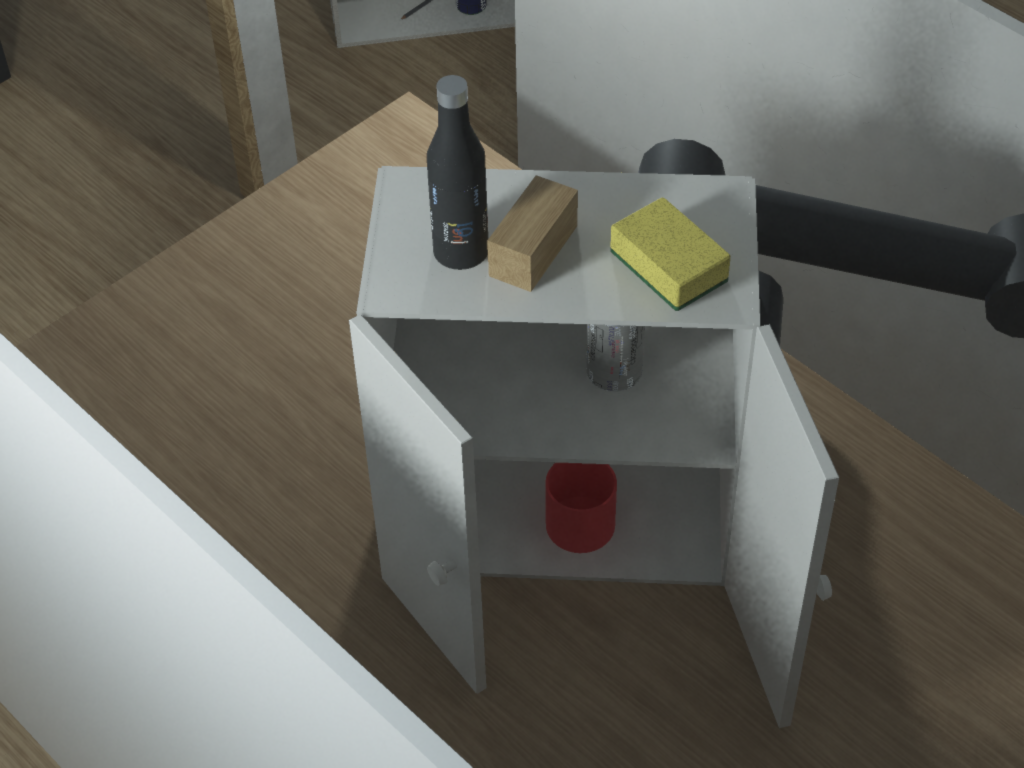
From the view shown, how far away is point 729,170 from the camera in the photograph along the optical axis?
9.222ft

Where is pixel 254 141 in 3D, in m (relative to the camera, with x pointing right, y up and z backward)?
(-0.496, 0.467, -3.584)

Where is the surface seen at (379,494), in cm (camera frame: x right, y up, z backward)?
(-15.3, -12.7, -214.3)

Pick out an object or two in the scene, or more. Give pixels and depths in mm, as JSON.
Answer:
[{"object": "block", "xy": [532, 233], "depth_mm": 1934}, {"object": "sponge", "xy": [670, 253], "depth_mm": 1932}]

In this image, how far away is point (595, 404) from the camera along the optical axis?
2.164 metres

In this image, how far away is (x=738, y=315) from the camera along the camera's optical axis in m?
1.929

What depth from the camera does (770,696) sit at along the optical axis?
2.172m

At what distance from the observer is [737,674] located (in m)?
2.212

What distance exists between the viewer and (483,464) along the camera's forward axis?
241.0 centimetres

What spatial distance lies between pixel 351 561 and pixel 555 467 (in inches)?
11.10

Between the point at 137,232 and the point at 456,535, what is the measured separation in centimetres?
187.6

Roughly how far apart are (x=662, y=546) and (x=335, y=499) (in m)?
0.423

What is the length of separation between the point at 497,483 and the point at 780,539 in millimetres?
503

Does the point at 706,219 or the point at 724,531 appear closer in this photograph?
the point at 706,219

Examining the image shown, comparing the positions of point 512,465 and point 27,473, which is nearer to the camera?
point 27,473

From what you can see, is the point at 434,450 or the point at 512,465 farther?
the point at 512,465

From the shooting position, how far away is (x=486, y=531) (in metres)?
2.343

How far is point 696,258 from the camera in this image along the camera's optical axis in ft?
6.323
